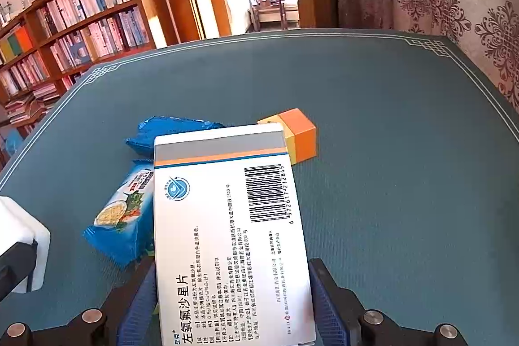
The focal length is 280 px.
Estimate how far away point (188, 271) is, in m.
0.105
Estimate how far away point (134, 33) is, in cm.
117.6
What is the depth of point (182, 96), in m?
0.347
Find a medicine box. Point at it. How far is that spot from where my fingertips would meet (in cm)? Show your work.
Where the fingertips would meet: at (233, 265), depth ≈ 12.9 cm
Medicine box: at (231, 235), depth ≈ 10.9 cm
Ahead = object depth - fingertip depth = 10.9 - 12.9 = -2.0 cm
Right of the fingertips ≈ -0.1 cm
Down from the fingertips ≈ -1.8 cm
Straight-line distance = sqrt(ahead^2 + right^2 + down^2) = sqrt((-2.0)^2 + (-0.1)^2 + (-1.8)^2) = 2.7 cm
